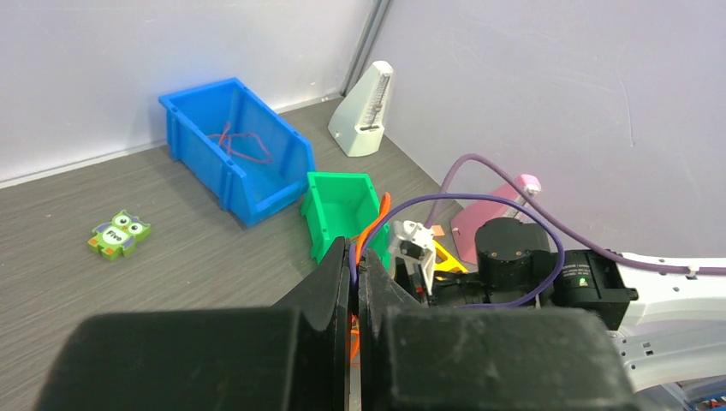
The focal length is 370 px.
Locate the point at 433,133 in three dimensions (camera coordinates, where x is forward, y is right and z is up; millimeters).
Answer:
(910, 174, 180)

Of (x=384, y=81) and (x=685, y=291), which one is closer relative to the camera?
(x=685, y=291)

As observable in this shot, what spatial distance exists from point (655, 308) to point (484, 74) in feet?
1.857

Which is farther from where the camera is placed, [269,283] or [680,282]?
[269,283]

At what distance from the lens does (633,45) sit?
0.602 meters

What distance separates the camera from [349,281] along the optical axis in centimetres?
10.1

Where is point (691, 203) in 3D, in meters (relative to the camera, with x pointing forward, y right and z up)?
(0.630, 0.565, 0.005)

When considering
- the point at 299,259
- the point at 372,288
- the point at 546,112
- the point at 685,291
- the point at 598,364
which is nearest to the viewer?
the point at 598,364

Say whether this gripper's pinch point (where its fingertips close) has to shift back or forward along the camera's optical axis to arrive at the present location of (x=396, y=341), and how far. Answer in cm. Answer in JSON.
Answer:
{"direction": "back", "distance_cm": 11.6}

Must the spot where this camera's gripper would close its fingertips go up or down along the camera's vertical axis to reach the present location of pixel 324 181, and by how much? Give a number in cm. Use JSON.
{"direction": "up", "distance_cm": 6.2}

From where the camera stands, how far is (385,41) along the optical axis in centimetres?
89.8

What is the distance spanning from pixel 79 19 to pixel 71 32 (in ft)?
0.065

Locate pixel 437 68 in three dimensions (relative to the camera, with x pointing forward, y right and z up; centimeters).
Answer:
(84.0, 16.9, 31.5)

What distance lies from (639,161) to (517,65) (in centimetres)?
28.3

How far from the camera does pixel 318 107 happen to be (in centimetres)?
91.5

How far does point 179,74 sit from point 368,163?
0.413 meters

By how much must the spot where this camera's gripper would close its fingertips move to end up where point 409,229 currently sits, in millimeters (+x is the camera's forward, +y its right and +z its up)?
(238, 52, -6)

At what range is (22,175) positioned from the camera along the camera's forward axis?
54.5 cm

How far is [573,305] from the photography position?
0.362m

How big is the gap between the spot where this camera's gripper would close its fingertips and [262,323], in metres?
0.116

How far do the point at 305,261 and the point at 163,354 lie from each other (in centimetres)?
60.1

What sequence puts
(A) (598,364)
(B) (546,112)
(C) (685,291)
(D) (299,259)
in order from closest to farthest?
1. (A) (598,364)
2. (C) (685,291)
3. (D) (299,259)
4. (B) (546,112)

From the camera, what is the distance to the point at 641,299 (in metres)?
0.352

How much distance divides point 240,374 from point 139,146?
2.440 feet

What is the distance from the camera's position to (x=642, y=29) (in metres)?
0.587

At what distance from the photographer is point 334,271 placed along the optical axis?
106mm
